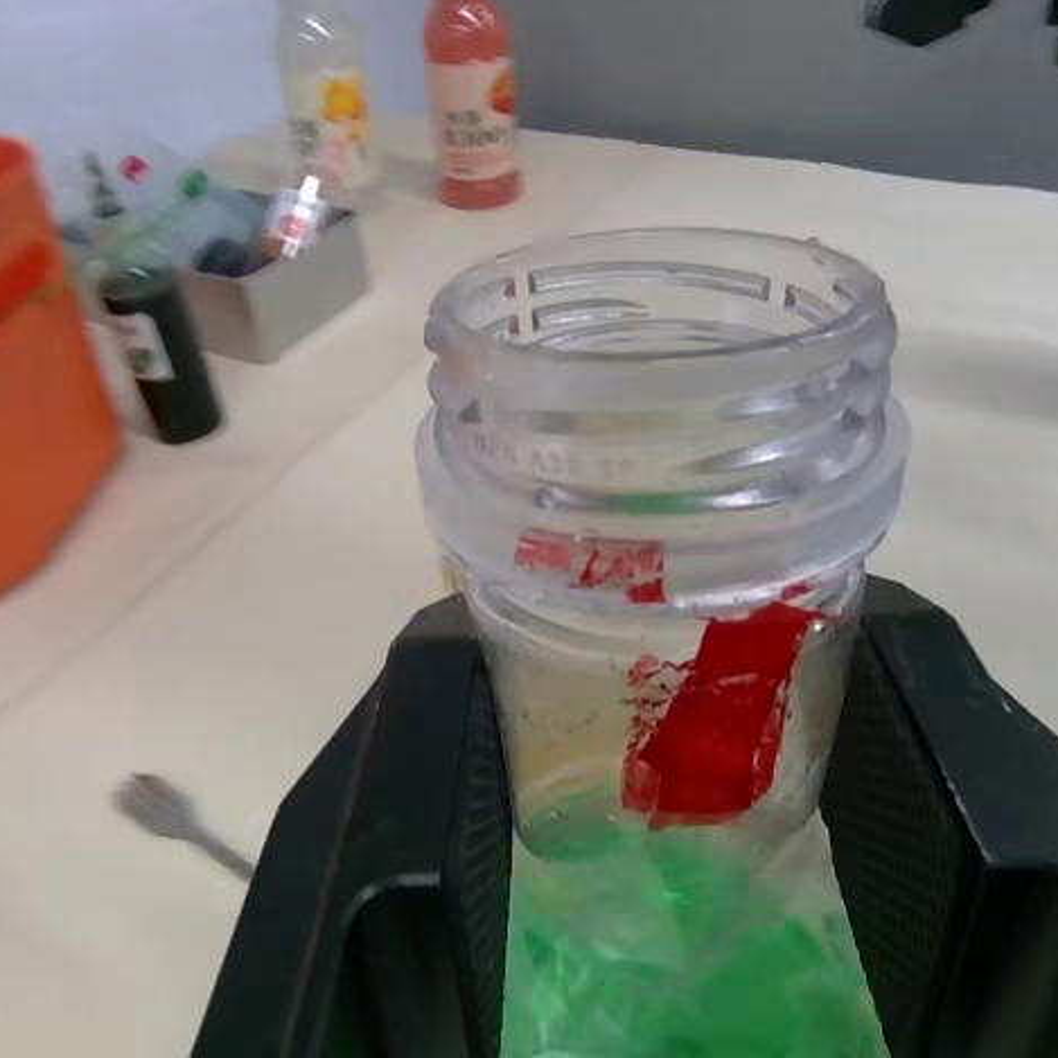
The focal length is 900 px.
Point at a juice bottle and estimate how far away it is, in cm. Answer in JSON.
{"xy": [465, 32], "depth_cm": 61.0}
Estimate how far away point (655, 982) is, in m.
0.089
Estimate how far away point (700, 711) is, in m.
0.067
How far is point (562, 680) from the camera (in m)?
0.068
